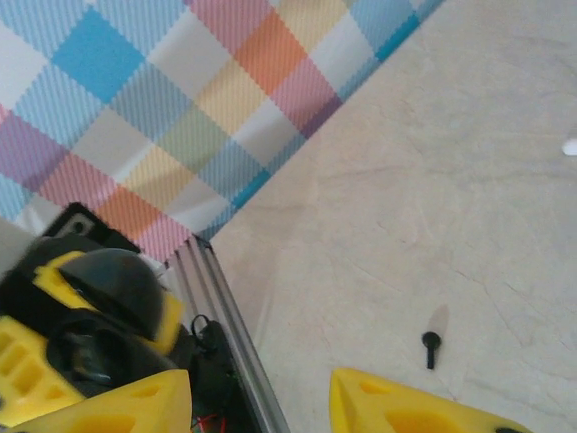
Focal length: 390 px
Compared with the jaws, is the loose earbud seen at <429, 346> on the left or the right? The loose earbud seen at <429, 346>? right.
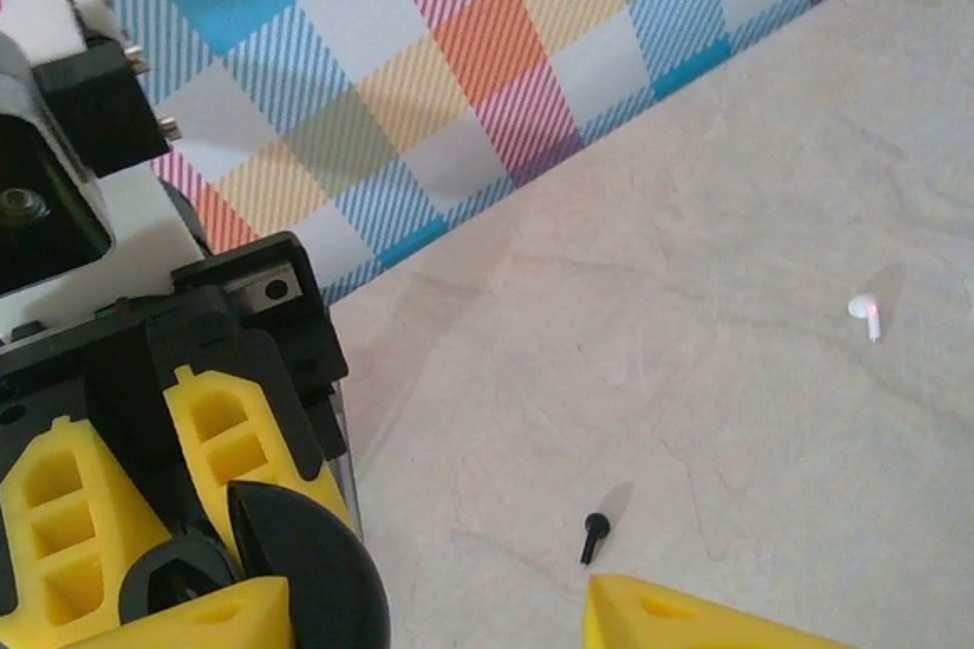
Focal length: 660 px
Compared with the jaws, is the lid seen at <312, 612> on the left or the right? The lid seen at <312, 612>? left.
